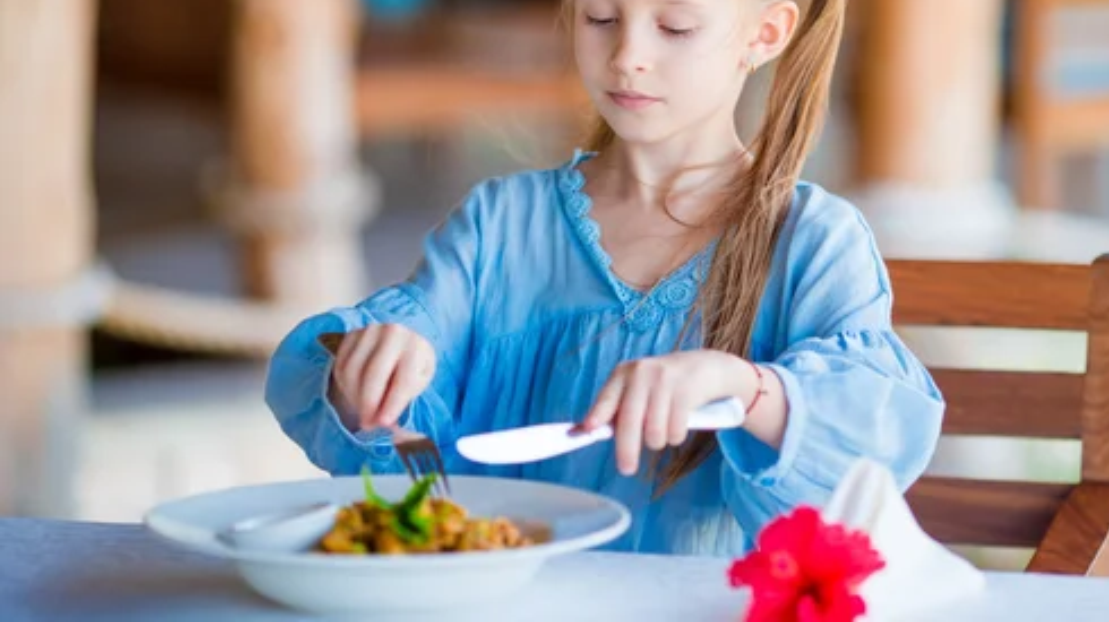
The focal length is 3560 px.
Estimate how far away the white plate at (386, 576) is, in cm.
209.9
